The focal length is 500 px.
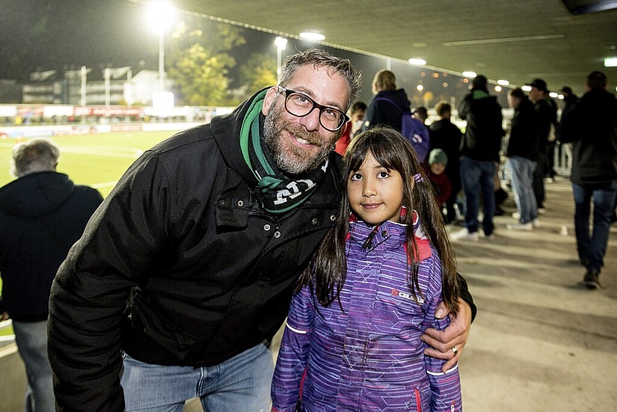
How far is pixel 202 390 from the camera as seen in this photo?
2.06 metres

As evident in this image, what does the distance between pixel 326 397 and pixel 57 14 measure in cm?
286

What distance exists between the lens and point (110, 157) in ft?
13.1

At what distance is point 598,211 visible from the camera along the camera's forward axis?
5633 mm

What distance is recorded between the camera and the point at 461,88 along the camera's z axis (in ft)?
44.2

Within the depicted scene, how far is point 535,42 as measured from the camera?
8336mm

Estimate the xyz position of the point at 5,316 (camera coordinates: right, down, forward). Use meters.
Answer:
(-1.92, 0.70, 3.16)

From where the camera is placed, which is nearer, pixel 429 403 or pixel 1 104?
pixel 429 403

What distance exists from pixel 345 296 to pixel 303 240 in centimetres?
28

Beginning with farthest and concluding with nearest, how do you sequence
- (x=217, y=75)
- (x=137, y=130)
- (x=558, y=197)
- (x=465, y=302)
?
1. (x=558, y=197)
2. (x=217, y=75)
3. (x=137, y=130)
4. (x=465, y=302)

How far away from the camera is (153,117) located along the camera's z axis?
4.14m

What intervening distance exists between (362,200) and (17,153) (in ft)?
7.47

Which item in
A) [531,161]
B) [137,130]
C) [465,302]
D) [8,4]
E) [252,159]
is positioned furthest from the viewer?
[531,161]

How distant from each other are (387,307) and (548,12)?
5.35 meters

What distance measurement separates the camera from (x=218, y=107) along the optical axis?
496 cm

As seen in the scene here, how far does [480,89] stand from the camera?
7652 millimetres

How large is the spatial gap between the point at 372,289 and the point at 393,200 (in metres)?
0.37

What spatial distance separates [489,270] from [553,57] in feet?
20.8

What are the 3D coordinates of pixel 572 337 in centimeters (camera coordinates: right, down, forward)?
(235, 117, 445)

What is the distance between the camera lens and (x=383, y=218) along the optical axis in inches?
79.3

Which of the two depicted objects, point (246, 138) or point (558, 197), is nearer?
point (246, 138)

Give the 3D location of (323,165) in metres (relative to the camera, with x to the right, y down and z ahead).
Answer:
(0.06, -0.16, 1.95)

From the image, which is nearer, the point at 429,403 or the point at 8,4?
the point at 429,403
